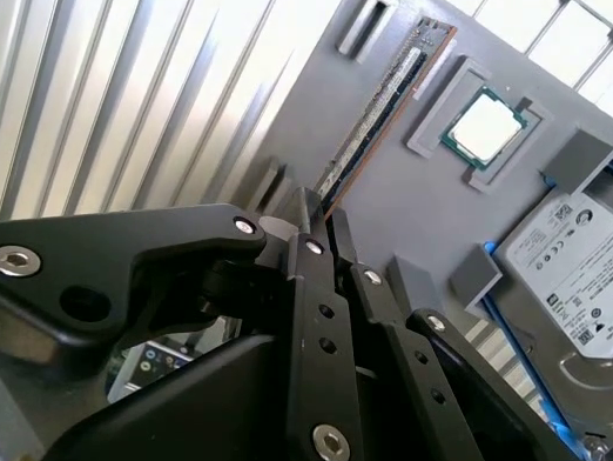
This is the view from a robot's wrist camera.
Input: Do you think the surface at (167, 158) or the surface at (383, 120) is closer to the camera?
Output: The surface at (383, 120).
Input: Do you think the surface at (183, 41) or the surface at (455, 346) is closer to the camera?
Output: The surface at (455, 346).
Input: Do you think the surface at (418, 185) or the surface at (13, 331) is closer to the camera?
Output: The surface at (13, 331).
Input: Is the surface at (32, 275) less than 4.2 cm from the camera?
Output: Nope.
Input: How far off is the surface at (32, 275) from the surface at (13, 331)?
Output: ~0.8 cm.
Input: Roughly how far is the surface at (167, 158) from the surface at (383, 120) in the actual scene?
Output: ~19.5 cm.
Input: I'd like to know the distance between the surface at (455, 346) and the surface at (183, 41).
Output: ~23.3 cm.
